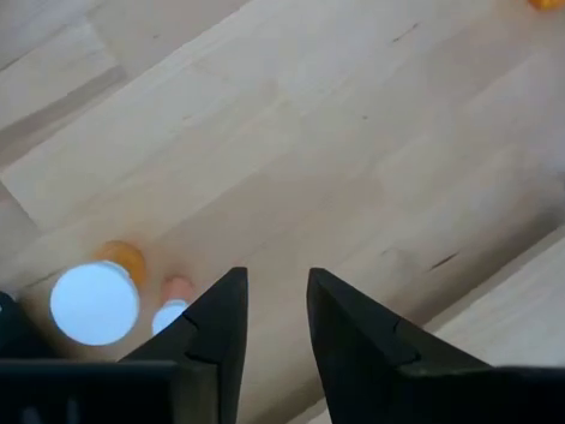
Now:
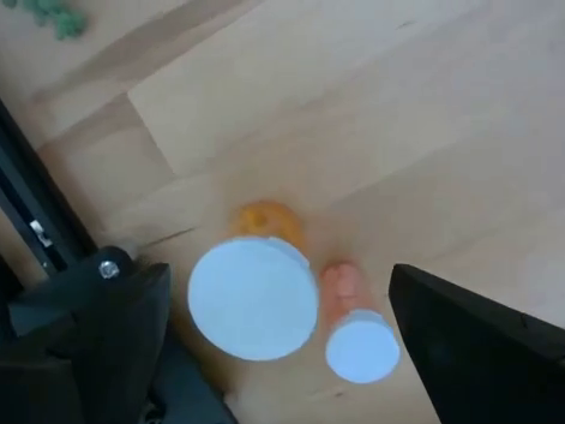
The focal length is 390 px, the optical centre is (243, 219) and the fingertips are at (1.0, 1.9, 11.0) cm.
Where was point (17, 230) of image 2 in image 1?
out of view
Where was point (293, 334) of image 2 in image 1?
[123, 322]
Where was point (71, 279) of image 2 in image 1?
out of view
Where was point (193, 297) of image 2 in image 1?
[55, 309]
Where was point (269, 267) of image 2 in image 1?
[102, 282]
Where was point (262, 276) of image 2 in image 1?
[98, 287]
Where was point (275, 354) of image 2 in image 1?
[111, 340]
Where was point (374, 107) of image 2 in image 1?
[181, 166]
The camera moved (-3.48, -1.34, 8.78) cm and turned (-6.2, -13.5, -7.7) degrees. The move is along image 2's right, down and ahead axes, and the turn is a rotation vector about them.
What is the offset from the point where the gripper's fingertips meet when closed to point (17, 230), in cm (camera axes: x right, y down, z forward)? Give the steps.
In image 1: out of view, so can't triangulate
Estimated depth ≈ 19.3 cm
Right of the camera = (x − centre x) × depth / focal length = (17 − 243) × 19.3 / 390 = -11.2 cm
Down from the camera = (y − centre y) × depth / focal length = (230 − 219) × 19.3 / 390 = 0.5 cm
From the fingertips = (right, down, depth) − fingertips = (-11.2, 0.5, 19.3) − (1.0, 1.9, 11.0) = (-12.2, -1.4, 8.3) cm
Would closing now pinch that exact spot? no
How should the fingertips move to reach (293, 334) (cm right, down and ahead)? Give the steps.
In image 1: (123, 322)
Lens distortion: small
Corrected for the turn = (123, 322) rotated by (6.2, 13.5, 7.7) degrees = (211, 264)
Disparity in x = 211 − 293 = -82 px
Pixels from centre = 211 − 243 = -32 px
Depth = (focal length × move right − pixels from centre × move ahead) / disparity = (390 × (-3.48) − (-32) × 8.78) / (-82) = (-1357.2 − (-280.96)) / (-82) = -1076.24 / (-82) = 13.1 cm
Right of the camera = (x − centre x) × depth / focal length = (293 − 243) × 13.1 / 390 = 1.7 cm
Down from the camera = (y − centre y) × depth / focal length = (334 − 219) × 13.1 / 390 = 3.9 cm
From the fingertips = (right, down, depth) − fingertips = (1.7, 3.9, 13.1) − (1.0, 1.9, 11.0) = (0.7, 2.0, 2.1) cm
Would closing now pinch that exact spot? no
